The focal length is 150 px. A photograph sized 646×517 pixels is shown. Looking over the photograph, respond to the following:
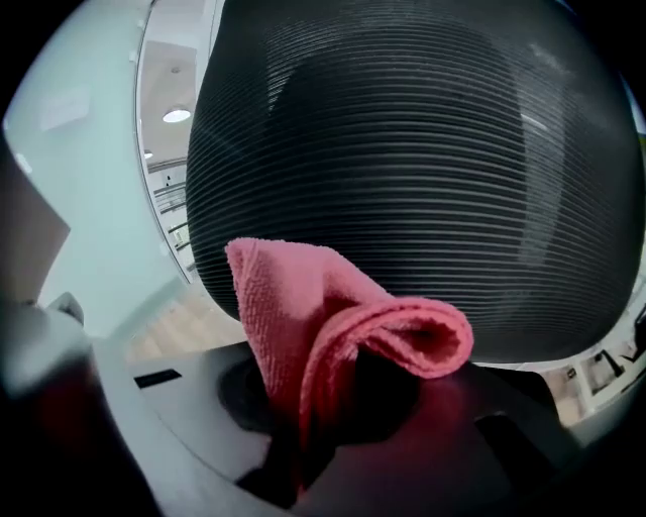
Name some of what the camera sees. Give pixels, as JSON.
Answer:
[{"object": "pink cloth", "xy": [333, 324]}]

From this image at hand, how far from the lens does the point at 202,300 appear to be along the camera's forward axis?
85.1cm
